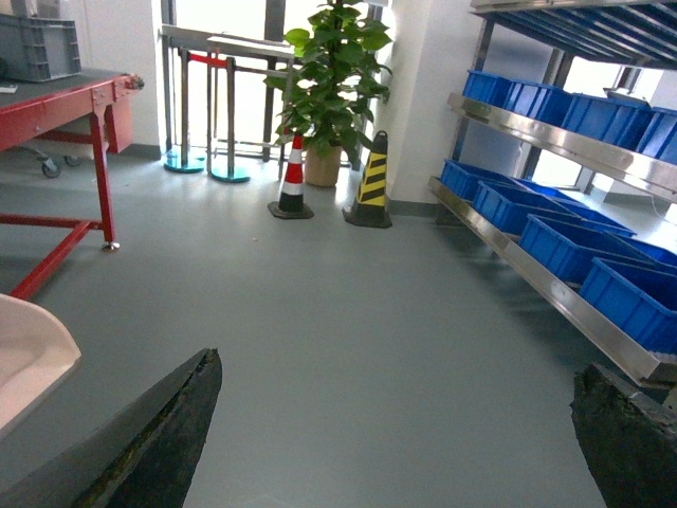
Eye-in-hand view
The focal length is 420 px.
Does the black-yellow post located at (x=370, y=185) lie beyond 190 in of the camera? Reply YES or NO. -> NO
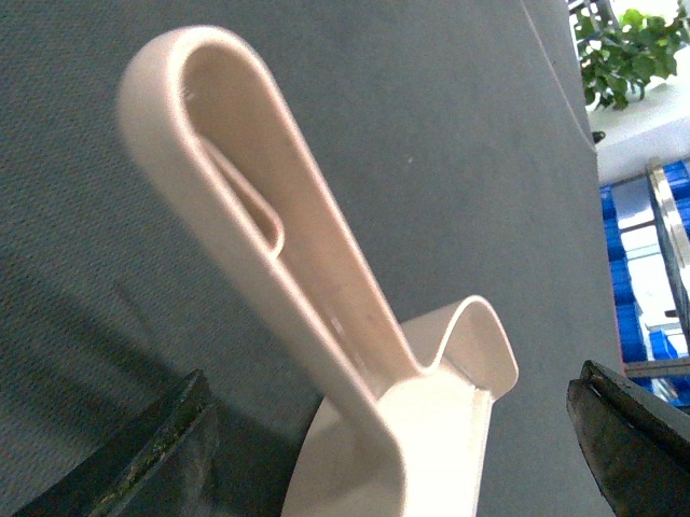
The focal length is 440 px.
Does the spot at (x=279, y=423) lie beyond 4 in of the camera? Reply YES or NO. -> YES
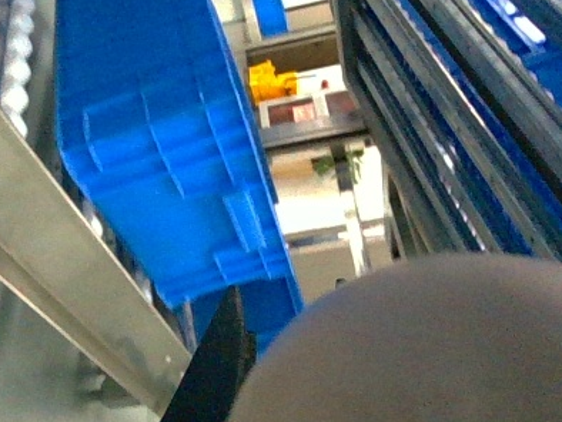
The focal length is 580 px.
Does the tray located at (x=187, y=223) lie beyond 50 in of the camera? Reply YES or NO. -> NO
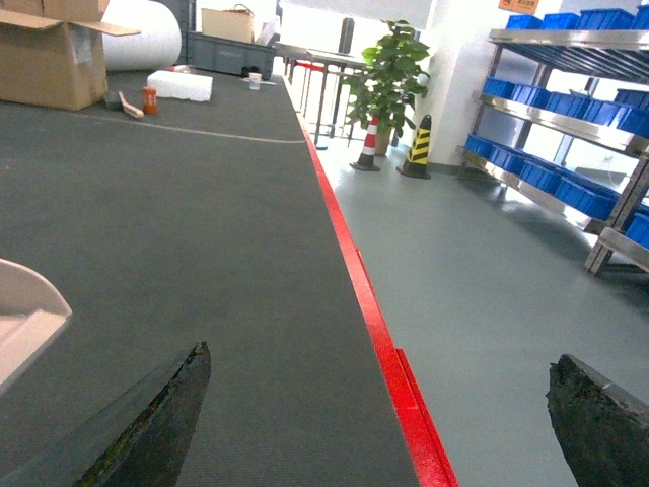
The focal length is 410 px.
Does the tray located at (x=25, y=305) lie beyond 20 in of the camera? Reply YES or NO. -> NO
